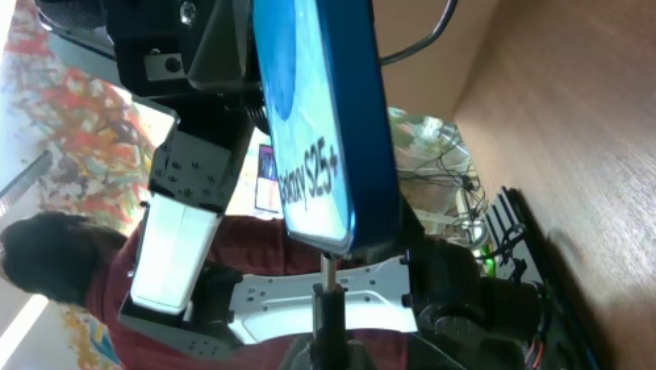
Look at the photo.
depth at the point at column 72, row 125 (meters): 2.71
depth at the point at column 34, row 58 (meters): 2.53
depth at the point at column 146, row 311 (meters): 0.43
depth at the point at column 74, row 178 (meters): 2.88
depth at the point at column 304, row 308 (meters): 0.42
